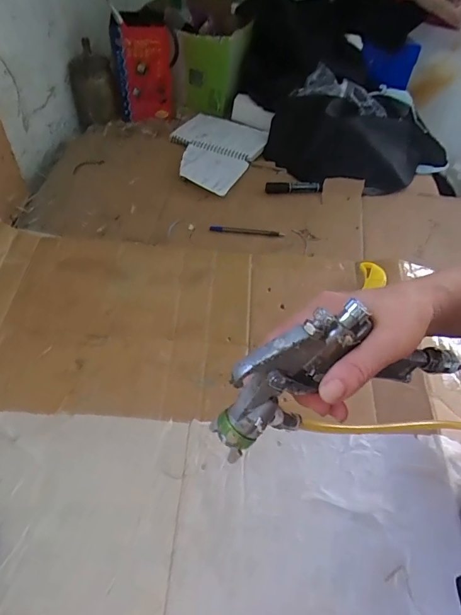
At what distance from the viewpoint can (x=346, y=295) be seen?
0.289 m

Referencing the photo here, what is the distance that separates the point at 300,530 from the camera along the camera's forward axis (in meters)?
0.483

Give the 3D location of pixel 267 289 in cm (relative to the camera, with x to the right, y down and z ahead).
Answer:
(6.0, -2.9, 67.6)

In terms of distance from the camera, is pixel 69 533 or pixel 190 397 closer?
pixel 69 533

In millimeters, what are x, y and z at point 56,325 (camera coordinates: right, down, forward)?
(-261, 27, 625)

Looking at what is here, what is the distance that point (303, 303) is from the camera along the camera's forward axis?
0.664 meters

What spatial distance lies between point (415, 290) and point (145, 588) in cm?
41.2

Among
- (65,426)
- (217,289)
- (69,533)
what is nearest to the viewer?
(69,533)

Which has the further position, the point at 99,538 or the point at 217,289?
the point at 217,289

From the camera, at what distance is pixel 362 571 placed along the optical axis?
467mm

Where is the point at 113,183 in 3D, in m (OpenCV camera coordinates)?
(-0.227, -0.239, 0.803)

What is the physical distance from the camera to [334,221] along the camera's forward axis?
789 millimetres

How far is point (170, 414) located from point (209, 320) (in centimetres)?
16.0

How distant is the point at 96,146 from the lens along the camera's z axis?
0.873m

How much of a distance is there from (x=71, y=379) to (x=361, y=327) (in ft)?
1.399

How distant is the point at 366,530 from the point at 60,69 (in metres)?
0.967

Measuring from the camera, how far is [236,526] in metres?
0.480

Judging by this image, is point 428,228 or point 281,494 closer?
point 281,494

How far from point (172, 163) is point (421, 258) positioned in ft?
1.711

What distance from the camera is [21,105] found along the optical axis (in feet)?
2.496

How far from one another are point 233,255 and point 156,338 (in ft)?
0.691

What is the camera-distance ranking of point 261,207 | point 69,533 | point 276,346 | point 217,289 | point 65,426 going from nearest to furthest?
point 276,346, point 69,533, point 65,426, point 217,289, point 261,207

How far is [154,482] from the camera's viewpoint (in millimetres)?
502
